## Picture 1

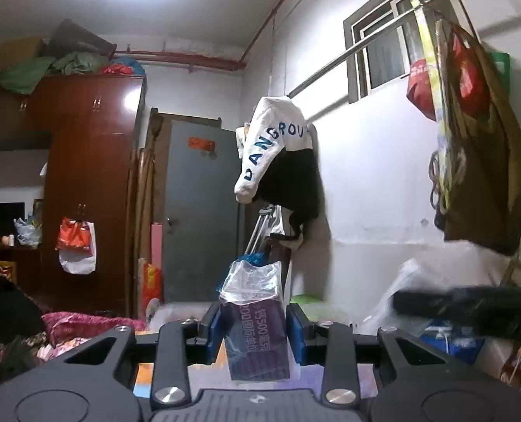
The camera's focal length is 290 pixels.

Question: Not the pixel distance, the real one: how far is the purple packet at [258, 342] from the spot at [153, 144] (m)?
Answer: 2.99

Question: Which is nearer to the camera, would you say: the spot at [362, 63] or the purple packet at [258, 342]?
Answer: purple packet at [258, 342]

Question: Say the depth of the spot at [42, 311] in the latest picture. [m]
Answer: 0.99

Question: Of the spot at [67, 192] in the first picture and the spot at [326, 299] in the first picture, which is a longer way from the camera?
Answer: spot at [67, 192] in the first picture

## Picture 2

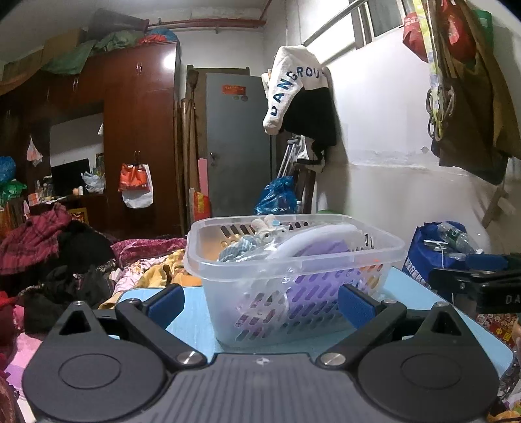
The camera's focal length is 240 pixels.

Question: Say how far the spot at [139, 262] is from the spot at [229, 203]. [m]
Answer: 1.75

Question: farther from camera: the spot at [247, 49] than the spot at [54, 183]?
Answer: Yes

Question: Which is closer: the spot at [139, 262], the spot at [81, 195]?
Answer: spot at [139, 262]

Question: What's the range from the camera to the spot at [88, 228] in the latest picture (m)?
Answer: 1.16

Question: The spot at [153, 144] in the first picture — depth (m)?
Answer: 2.81

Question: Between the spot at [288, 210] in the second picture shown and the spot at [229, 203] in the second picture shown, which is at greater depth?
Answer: spot at [229, 203] in the second picture shown

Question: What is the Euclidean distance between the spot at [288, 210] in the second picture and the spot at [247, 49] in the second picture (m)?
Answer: 2.37

